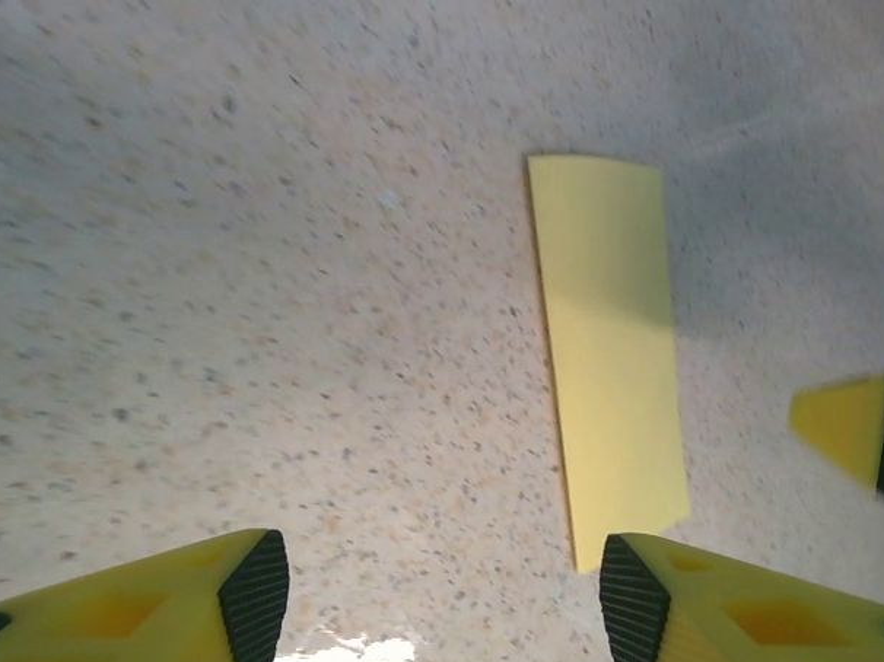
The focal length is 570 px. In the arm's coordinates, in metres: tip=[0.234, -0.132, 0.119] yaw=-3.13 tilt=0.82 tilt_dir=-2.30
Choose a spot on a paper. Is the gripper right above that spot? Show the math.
Paper: at (597, 207)
Spot straight below the gripper: (246, 481)
Offset right in the picture ≈ 0.168 m
Offset up in the picture ≈ 0.124 m
Picture right, in the arm's axes = (cos(yaw), sin(yaw)) = (cos(-3.13), sin(-3.13)) = (-1.000, -0.012)
Picture up, in the arm's axes = (-sin(yaw), cos(yaw)) = (0.012, -1.000)
Move = offset right × picture right + offset up × picture up = 0.168 × (-1.000, -0.012) + 0.124 × (0.012, -1.000) = (-0.167, -0.126) m
Goal = tip + move = (0.234, -0.132) + (-0.167, -0.126) = (0.067, -0.258) m
Distance to move = √((-0.167)² + (-0.126)²) = 0.209 m
Lined up (within 0.02 m)? 0.209 ≥ 0.02, so no
